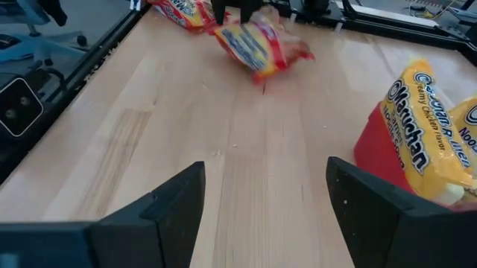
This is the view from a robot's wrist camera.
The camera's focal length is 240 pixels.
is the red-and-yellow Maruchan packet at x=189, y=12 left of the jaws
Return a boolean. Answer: True
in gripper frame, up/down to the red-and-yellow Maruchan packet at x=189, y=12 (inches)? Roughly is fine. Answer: 4 inches up.
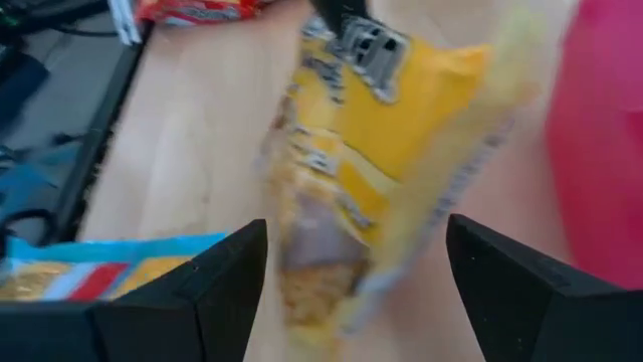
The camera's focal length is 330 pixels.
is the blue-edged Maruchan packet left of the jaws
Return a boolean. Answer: True
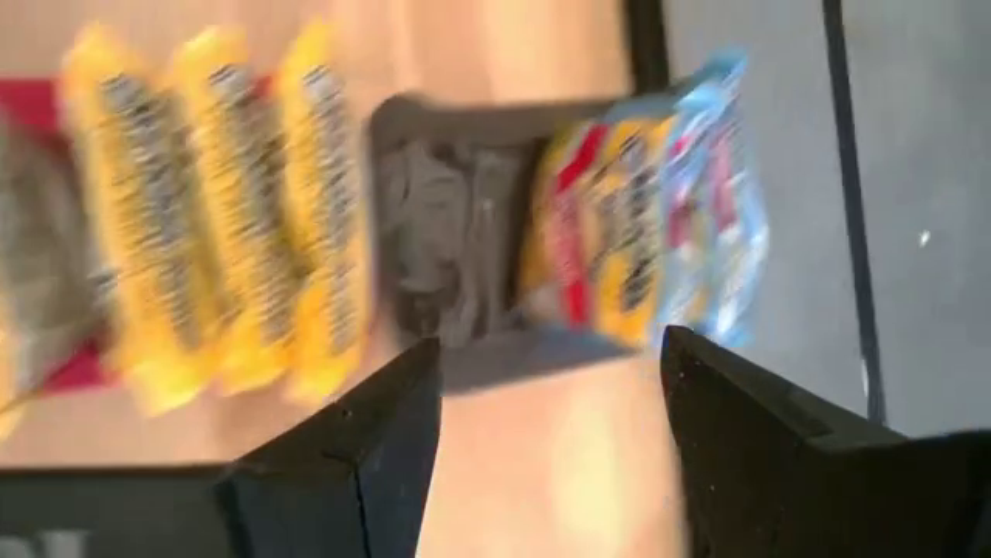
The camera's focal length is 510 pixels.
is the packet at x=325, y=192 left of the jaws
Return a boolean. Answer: True
